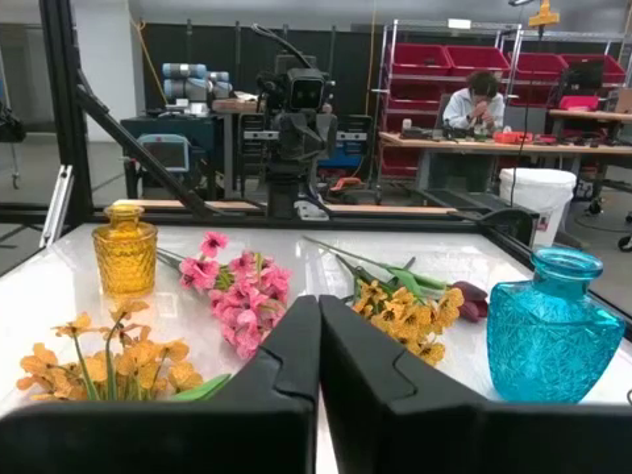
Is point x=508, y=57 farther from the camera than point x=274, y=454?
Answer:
Yes.
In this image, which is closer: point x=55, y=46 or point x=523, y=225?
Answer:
Point x=55, y=46.
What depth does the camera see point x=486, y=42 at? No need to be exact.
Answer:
~455 centimetres.
